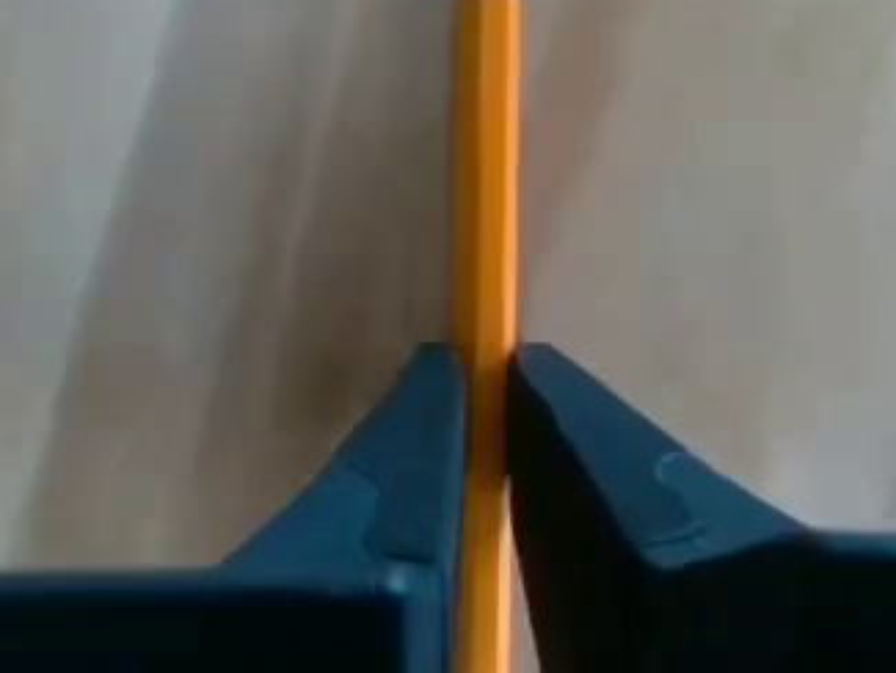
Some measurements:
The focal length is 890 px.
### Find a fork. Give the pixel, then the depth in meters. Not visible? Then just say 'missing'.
missing

### Does the photo show an orange pencil? True or false?
true

